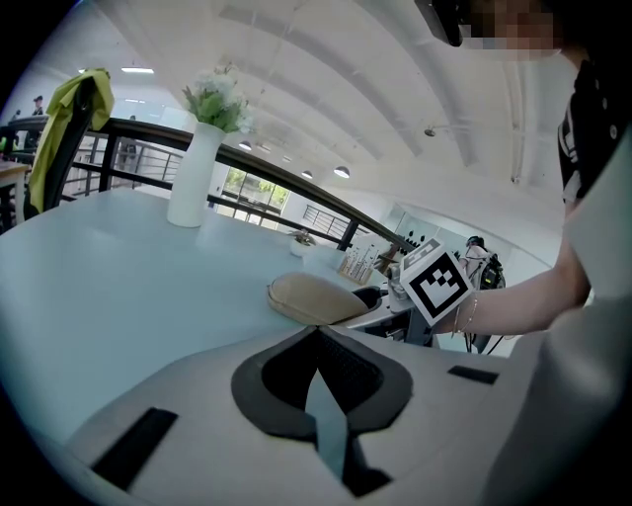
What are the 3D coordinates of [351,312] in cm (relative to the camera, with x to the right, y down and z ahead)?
(4.6, 8.2, 18.8)

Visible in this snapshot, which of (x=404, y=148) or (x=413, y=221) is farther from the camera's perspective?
(x=413, y=221)

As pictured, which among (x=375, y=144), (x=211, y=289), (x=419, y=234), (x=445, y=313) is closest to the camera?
(x=445, y=313)

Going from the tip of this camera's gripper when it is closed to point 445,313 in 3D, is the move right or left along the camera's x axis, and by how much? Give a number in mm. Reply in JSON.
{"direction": "right", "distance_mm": 116}

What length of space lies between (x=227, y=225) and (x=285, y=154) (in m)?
6.611

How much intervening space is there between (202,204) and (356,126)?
16.024 ft

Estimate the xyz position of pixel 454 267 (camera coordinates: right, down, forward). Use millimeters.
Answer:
(134, 15, 113)

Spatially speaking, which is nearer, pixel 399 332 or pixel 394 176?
pixel 399 332

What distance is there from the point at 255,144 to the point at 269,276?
6988 mm

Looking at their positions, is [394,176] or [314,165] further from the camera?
[314,165]

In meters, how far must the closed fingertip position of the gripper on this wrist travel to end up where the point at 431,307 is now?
0.105

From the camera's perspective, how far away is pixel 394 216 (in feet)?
14.880

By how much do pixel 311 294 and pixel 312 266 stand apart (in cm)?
24.3

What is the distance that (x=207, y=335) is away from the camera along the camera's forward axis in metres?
0.121

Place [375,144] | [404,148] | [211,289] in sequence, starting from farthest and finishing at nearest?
[375,144] > [404,148] > [211,289]

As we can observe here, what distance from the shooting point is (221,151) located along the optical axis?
1.592 feet

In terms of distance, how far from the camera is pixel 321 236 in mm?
949

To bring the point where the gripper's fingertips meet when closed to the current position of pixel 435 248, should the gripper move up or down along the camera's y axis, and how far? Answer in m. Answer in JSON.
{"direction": "up", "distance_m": 0.057}

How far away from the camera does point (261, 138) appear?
16.074ft

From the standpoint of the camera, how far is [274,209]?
607.0 cm

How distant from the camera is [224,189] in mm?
5774

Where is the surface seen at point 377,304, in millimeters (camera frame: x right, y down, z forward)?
(80, 69, 180)

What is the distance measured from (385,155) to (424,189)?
1775 mm

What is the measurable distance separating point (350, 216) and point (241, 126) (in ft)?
2.538

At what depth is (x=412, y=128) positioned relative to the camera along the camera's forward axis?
2609 millimetres

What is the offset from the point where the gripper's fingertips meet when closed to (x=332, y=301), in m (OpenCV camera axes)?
(0.013, 0.013, 0.081)

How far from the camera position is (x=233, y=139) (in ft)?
15.467
